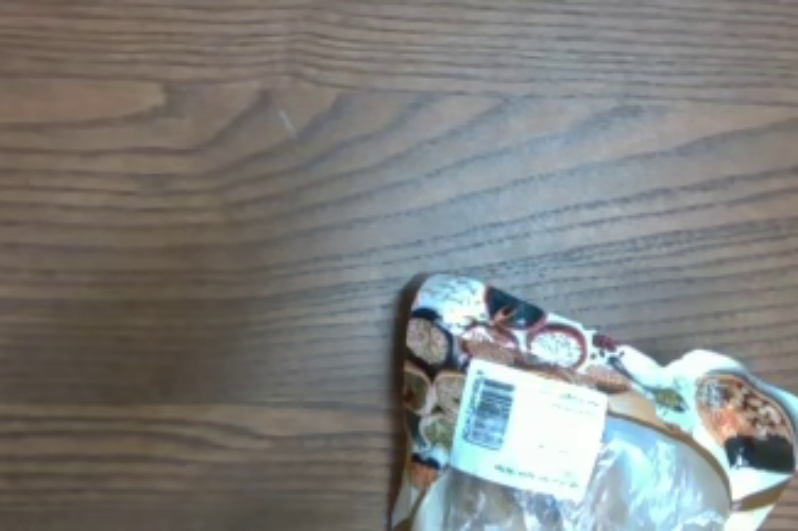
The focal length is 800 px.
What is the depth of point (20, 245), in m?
0.30
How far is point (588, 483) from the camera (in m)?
0.27
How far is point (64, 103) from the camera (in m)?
0.30
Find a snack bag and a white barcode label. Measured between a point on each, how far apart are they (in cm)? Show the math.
Snack bag: at (603, 463), depth ≈ 27.2 cm
White barcode label: at (532, 417), depth ≈ 27.1 cm
Difference in the image plane ≈ 2.9 cm
Depth difference = 27.2 - 27.1 = 0.1 cm
Distance = √(difference in the image plane² + depth difference²) = √(2.9² + 0.1²) = 2.9 cm
